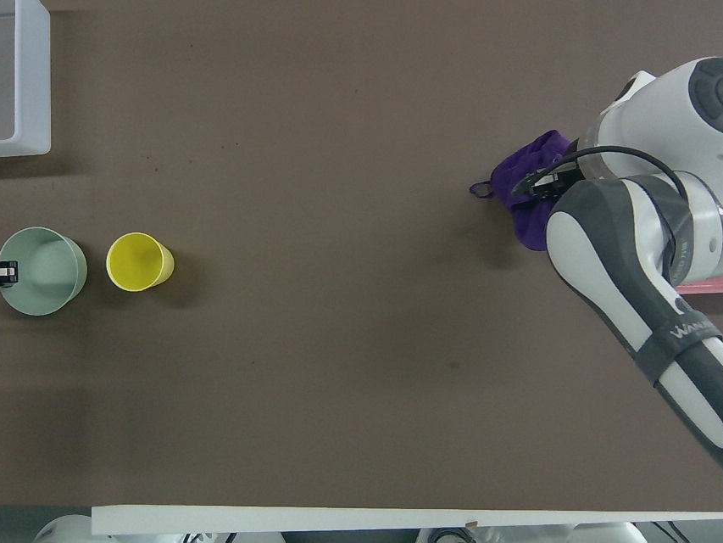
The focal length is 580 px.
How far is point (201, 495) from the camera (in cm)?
81.5
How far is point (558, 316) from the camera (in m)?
0.844
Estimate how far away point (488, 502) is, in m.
0.818
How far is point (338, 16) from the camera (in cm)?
88.4
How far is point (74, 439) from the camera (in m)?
0.813
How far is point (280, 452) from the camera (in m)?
0.823
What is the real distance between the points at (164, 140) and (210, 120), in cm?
7.5
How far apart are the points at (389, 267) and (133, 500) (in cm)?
49.1
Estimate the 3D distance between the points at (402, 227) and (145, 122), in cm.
41.6
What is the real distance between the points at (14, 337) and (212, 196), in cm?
35.0
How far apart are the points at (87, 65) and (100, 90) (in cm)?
4.5
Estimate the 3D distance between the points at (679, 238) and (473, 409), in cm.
47.8
